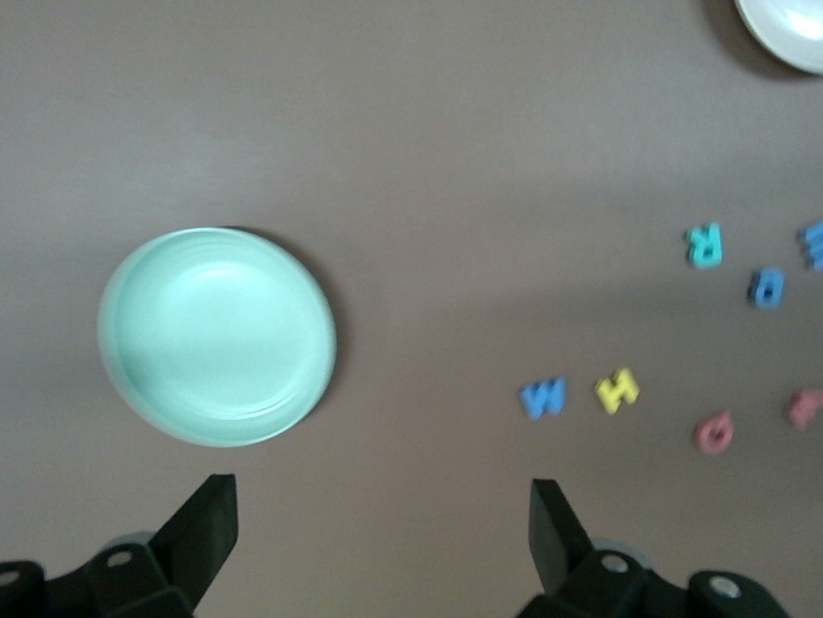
- Determine whether the mint green plate is narrower than 0.3m.
= yes
- please estimate depth for the mint green plate
Report lengths in meters. Number only.
= 0.451
